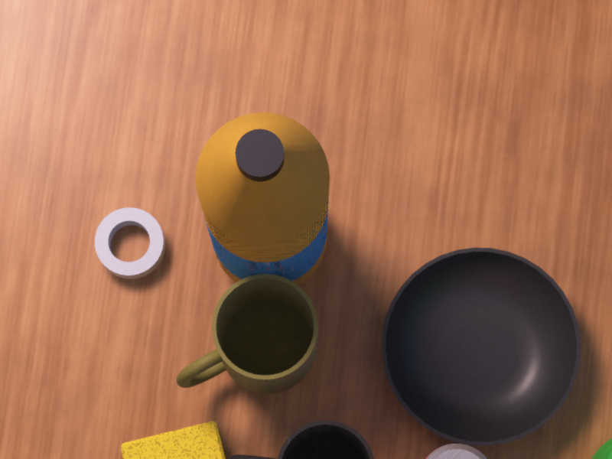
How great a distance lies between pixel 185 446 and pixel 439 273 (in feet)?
0.762

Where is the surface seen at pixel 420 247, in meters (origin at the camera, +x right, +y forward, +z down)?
(0.088, 1.497, 0.014)

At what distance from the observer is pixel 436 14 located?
1529mm

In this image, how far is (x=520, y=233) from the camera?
59.00 inches

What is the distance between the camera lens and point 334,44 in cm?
152.5

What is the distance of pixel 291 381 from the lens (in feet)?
4.680

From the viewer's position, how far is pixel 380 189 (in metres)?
1.505

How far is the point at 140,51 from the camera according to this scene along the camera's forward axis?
1.524 meters

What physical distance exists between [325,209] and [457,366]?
9.19 inches

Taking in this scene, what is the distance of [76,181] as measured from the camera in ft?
4.941

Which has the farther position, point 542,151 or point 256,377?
point 542,151

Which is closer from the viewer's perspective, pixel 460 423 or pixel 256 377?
pixel 256 377

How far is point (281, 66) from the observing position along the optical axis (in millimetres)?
1522

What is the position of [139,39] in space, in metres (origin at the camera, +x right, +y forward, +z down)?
(-0.131, 1.525, -0.150)

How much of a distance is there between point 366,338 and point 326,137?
6.33 inches

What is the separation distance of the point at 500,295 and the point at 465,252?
4.9 centimetres
